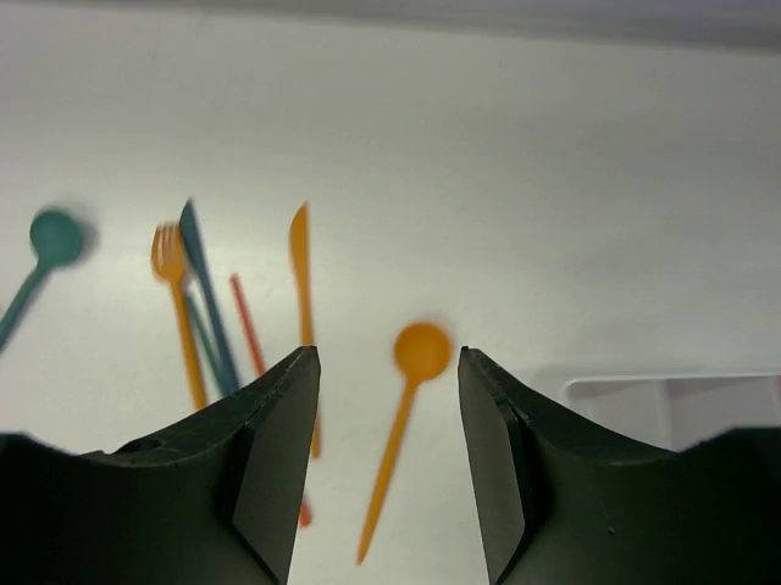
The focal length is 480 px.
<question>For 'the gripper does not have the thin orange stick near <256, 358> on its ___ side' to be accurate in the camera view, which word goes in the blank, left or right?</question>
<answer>Right.</answer>
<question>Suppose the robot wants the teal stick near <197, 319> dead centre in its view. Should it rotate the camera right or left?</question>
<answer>Left.</answer>
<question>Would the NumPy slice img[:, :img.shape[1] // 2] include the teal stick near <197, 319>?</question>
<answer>Yes.</answer>
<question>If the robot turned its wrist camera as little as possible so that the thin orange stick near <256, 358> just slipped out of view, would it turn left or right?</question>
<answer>Right.</answer>
